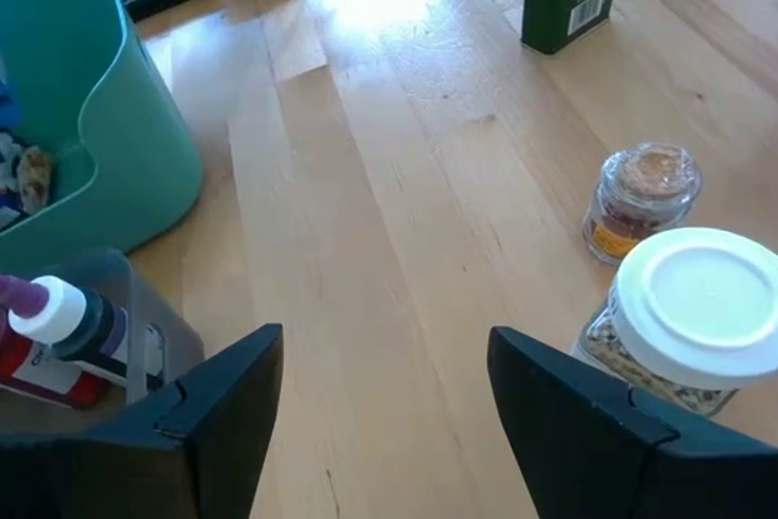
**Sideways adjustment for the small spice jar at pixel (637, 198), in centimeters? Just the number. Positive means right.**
12.0

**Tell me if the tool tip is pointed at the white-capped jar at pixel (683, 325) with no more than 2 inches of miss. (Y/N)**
N.

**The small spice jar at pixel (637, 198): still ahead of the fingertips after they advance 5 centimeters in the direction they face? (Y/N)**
Y.

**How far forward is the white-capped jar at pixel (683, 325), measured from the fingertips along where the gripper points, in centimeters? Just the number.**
1.4

